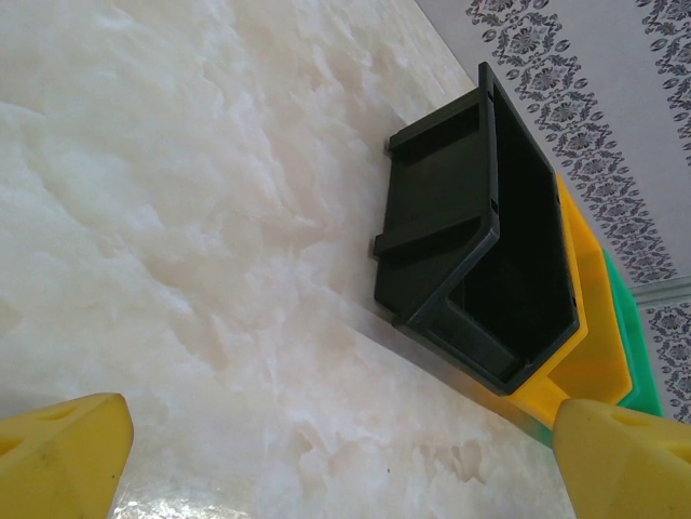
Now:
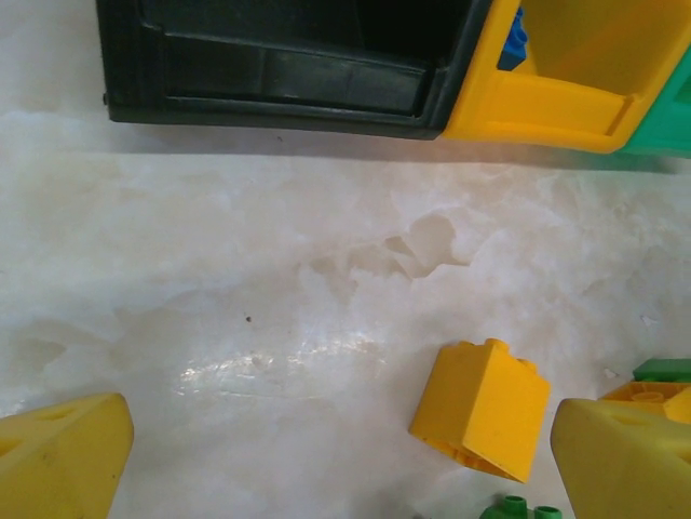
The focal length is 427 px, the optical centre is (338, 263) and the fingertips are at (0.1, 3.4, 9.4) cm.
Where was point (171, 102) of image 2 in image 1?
[424, 331]
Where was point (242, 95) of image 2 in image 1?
[446, 338]
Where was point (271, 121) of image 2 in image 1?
[445, 354]
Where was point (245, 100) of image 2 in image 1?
[446, 341]
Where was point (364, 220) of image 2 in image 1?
[445, 428]
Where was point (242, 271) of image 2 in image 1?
[391, 435]
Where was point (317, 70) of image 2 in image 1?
[480, 342]
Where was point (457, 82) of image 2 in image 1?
[529, 374]
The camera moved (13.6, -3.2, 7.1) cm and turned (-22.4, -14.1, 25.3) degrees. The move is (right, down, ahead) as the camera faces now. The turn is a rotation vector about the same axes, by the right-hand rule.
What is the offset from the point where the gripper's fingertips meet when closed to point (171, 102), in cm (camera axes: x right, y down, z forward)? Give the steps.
In image 1: (424, 331)
Lens distortion: small
Without the rotation = (424, 331) rotated by (22.4, 14.1, -25.3) degrees = (529, 90)
Shift in x = 529 - 171 = 358 px
Pixels from centre = 529 - 338 = 191 px
Depth = (focal length * move right - pixels from centre * move ahead) / shift = (427 * 13.6 - 191 * 7.1) / 358 = (5807.2 - 1356.1) / 358 = 4451.1 / 358 = 12.4 cm
Right of the camera = (x - centre x) * depth / focal length = (171 - 338) * 12.4 / 427 = -4.8 cm
Down from the camera = (y - centre y) * depth / focal length = (102 - 263) * 12.4 / 427 = -4.7 cm
Offset = (right, down, depth) - fingertips = (-4.8, -4.7, 12.4) - (0.1, 3.4, 9.4) = (-4.9, -8.1, 3.0) cm
Between the fingers? no
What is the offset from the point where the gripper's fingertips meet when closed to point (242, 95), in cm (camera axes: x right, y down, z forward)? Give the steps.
In image 1: (446, 338)
Lens distortion: small
Without the rotation = (446, 338) rotated by (22.4, 14.1, -25.3) degrees = (557, 85)
Shift in x = 557 - 242 = 315 px
Pixels from centre = 557 - 338 = 219 px
Depth = (focal length * move right - pixels from centre * move ahead) / shift = (427 * 13.6 - 219 * 7.1) / 315 = (5807.2 - 1554.9) / 315 = 4252.3 / 315 = 13.5 cm
Right of the camera = (x - centre x) * depth / focal length = (242 - 338) * 13.5 / 427 = -3.0 cm
Down from the camera = (y - centre y) * depth / focal length = (95 - 263) * 13.5 / 427 = -5.3 cm
Offset = (right, down, depth) - fingertips = (-3.0, -5.3, 13.5) - (0.1, 3.4, 9.4) = (-3.1, -8.7, 4.1) cm
Between the fingers? no
